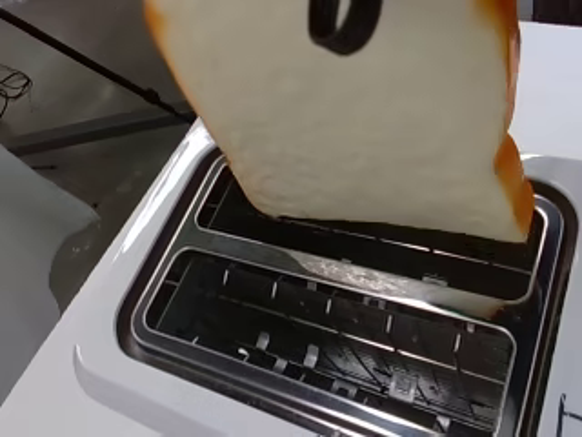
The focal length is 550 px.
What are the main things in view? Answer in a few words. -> A slice of bread, a toaster, a black gripper tip
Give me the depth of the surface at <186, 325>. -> 9.5 in
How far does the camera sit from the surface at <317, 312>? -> 8.9 in
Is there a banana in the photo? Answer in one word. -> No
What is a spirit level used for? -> A spirit level is used to check whether a surface is level or upright.
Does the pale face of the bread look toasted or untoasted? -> The pale face of the bread looks untoasted.
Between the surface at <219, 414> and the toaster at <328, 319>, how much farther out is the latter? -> 1.2 in
